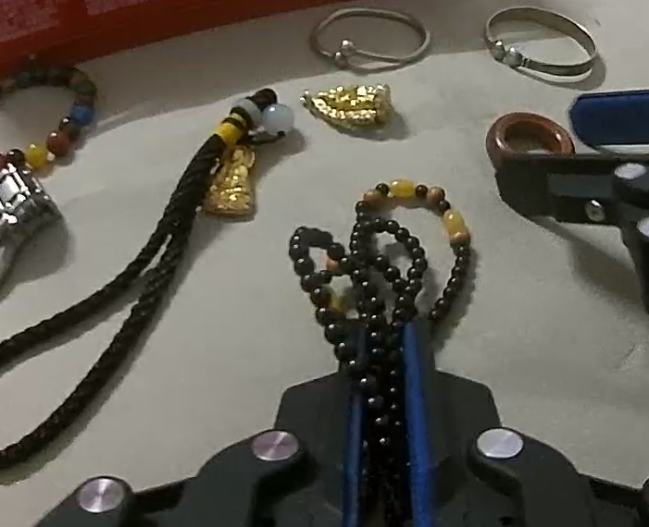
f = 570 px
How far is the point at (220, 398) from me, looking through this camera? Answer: 5.0 in.
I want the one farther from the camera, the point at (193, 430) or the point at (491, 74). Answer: The point at (491, 74).
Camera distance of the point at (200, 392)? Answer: 5.0 in.
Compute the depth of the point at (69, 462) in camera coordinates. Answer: 4.6 in.
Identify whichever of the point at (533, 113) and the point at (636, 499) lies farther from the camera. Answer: The point at (533, 113).
